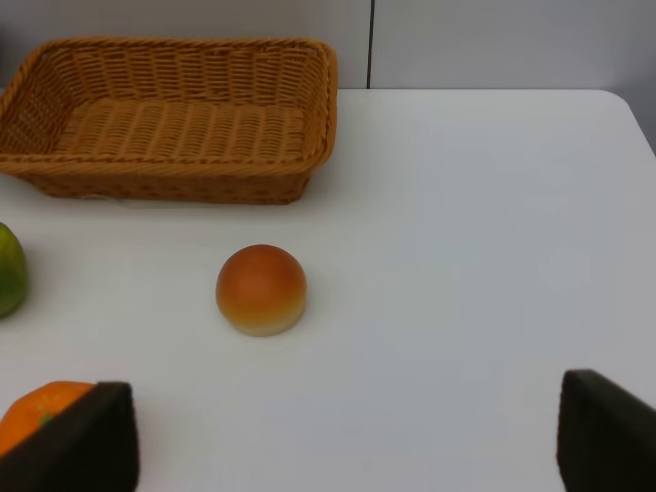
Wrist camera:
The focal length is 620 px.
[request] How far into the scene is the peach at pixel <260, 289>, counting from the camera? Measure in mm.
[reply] 403
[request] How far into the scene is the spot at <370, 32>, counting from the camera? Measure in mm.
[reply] 603
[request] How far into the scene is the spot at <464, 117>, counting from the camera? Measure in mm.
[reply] 628
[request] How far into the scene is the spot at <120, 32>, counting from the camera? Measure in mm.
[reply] 602
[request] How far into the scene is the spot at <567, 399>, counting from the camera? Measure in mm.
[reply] 115
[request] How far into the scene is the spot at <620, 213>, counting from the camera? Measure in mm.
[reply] 539
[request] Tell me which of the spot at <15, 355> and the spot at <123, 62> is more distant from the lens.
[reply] spot at <123, 62>
